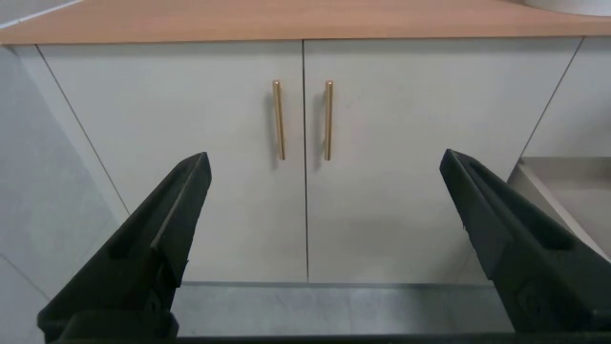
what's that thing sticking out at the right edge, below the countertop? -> an open drawer
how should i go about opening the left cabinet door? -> grip its vertical bar handle and pull gently outward so it can swing open.
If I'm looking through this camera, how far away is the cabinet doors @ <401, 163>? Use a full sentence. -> The distance between the lens and the cabinet doors @ <401, 163> is 585 mm.
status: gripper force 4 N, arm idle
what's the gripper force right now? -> 4 N
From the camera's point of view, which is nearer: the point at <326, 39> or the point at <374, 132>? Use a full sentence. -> In the depth comparison of the point at <326, 39> and the point at <374, 132>, the closer one is the point at <326, 39>.
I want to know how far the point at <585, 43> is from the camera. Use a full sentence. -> Along the camera's viewing axis, the point at <585, 43> is 435 mm out.
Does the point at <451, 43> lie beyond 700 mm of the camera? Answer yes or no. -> no
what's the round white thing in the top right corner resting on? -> the wooden countertop
